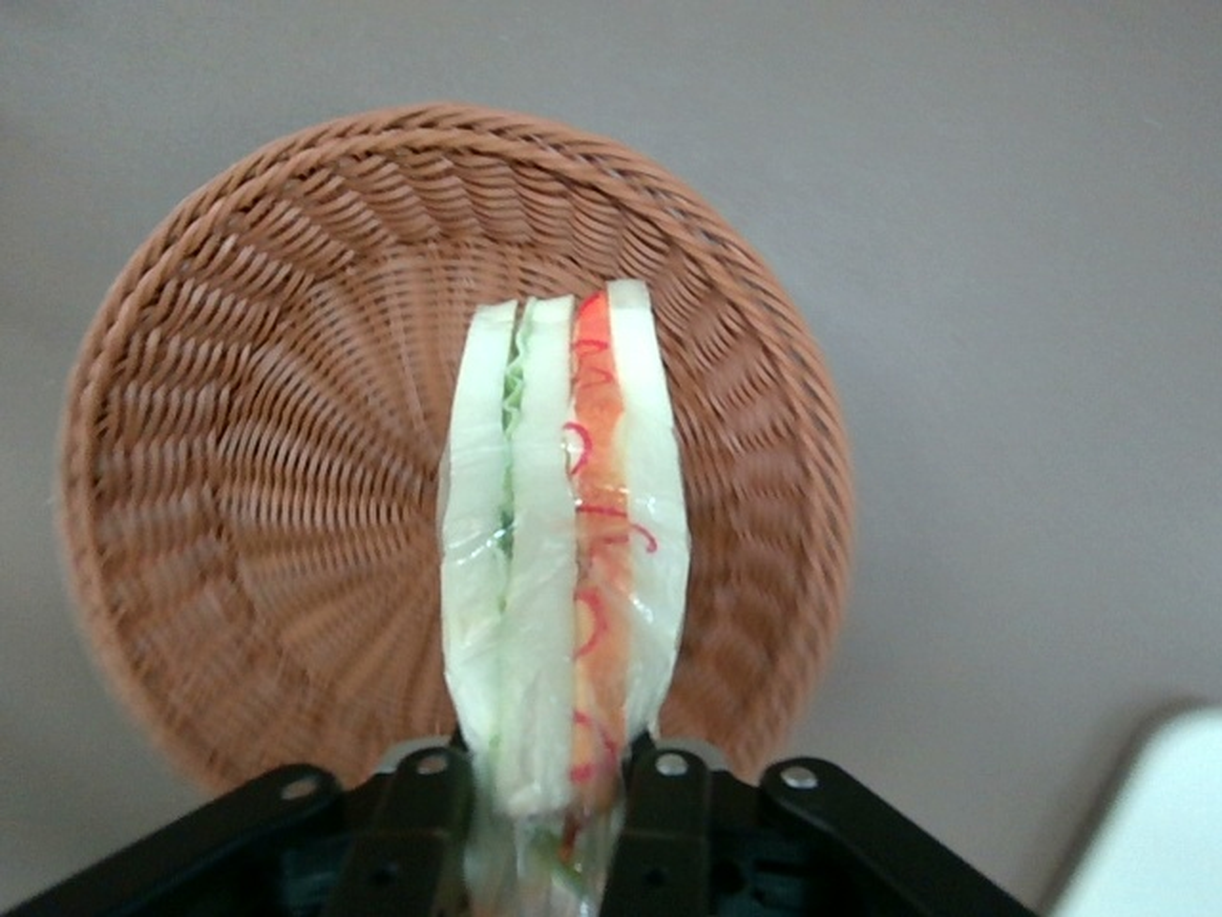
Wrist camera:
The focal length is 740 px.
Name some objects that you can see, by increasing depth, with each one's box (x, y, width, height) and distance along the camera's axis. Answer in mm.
brown wicker basket: [61, 105, 791, 684], 312 mm
white plastic object: [1050, 709, 172, 208], 333 mm

